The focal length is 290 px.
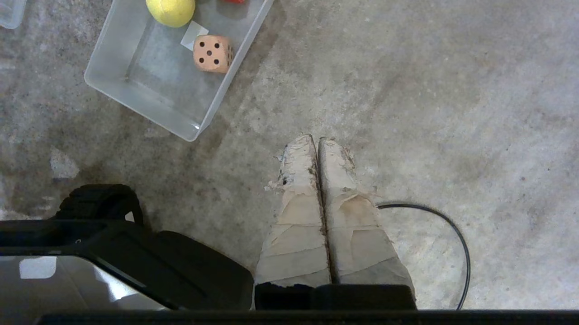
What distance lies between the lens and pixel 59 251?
11.22 inches

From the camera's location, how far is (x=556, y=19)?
445 millimetres

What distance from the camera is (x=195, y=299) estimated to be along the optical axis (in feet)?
1.104

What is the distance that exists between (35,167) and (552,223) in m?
0.955

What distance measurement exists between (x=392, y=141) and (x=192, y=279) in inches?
14.46

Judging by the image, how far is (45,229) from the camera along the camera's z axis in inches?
13.20

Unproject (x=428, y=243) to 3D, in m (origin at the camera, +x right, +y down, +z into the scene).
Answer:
(0.252, 0.141, 0.530)

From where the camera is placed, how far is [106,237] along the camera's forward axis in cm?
31.4

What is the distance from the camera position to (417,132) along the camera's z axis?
48.7cm

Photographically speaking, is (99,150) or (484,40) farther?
(99,150)

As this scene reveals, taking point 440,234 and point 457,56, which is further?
point 440,234

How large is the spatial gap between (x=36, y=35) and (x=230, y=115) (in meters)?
0.339

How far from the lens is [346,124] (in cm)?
49.2

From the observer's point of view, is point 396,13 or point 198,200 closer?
point 396,13

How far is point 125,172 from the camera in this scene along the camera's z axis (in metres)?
0.531

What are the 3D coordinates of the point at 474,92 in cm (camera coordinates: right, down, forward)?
(30.3, -12.0, 47.3)

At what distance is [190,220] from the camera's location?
55.2 centimetres

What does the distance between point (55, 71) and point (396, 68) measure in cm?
56.9

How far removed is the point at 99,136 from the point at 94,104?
0.058 m

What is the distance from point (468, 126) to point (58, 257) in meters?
0.583

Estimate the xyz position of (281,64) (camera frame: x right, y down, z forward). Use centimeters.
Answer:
(-1.5, -16.6, 47.8)
